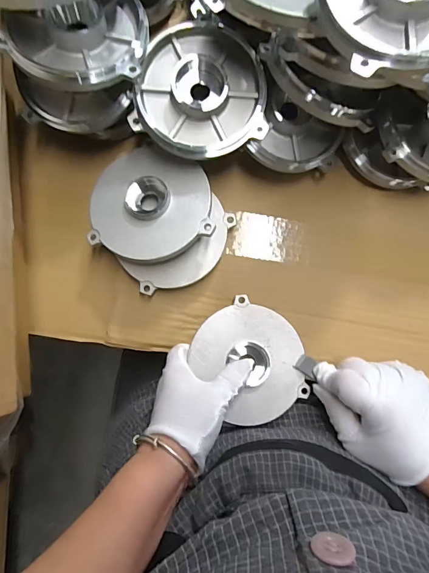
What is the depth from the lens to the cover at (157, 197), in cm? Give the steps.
Edges: (89, 204), (211, 204)
True span across the view ≈ 11.2 cm
Span in the image = 211 − 89 = 122 px
Focal length ≈ 370 px
Depth = focal length × true span ÷ span in the image = 370 × 11.2 ÷ 122 = 34.0 cm
